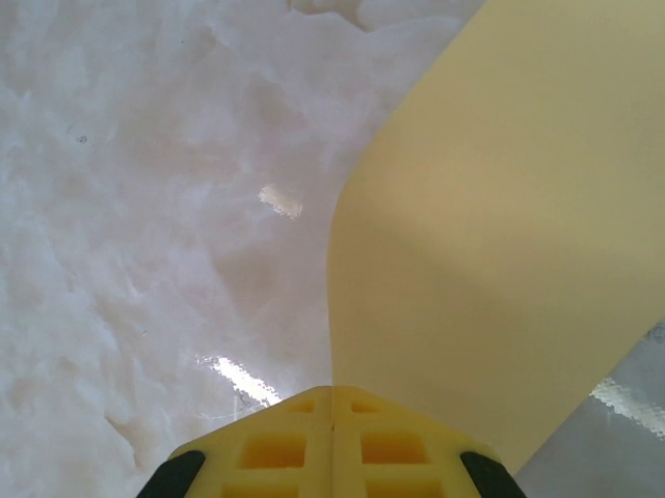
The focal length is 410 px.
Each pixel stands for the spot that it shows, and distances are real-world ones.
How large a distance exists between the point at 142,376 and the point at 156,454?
0.030 meters

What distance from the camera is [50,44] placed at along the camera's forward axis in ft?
0.628

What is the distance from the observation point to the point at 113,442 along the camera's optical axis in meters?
0.160

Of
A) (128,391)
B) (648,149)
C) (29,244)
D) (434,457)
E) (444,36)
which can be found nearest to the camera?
(434,457)

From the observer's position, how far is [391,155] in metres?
0.139

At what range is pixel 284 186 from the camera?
5.93 inches

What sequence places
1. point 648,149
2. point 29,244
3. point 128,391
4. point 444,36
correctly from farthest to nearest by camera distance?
point 29,244
point 128,391
point 444,36
point 648,149

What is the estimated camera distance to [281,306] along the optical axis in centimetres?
14.6

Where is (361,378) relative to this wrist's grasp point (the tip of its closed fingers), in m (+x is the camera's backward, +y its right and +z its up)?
(-0.038, 0.008, -0.005)

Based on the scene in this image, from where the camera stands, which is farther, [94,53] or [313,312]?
[94,53]

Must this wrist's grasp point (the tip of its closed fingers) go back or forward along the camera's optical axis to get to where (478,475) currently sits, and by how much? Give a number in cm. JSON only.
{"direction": "back", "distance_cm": 3.7}

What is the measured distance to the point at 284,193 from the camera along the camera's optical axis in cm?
15.0

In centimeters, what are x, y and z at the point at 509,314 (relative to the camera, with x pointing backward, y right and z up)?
(-12.0, 5.2, -1.8)

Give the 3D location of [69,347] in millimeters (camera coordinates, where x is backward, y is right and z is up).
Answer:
(-171, -111, -40)

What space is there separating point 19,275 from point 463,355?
19.1cm

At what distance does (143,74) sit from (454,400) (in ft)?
0.580

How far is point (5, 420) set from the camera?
0.176 m

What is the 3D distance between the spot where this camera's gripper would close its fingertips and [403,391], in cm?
3.9

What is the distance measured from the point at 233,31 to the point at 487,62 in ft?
0.328

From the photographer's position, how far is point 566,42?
126 millimetres

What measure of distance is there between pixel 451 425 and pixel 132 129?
16.8cm

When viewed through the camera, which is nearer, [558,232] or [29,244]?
[558,232]

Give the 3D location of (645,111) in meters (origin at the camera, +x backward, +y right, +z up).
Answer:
(-0.116, 0.090, 0.041)

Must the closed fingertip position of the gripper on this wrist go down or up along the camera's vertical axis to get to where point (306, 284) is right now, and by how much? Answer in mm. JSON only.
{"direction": "up", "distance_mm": 24}

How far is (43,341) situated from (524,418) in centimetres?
19.0

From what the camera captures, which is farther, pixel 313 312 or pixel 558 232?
pixel 313 312

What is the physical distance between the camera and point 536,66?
128 mm
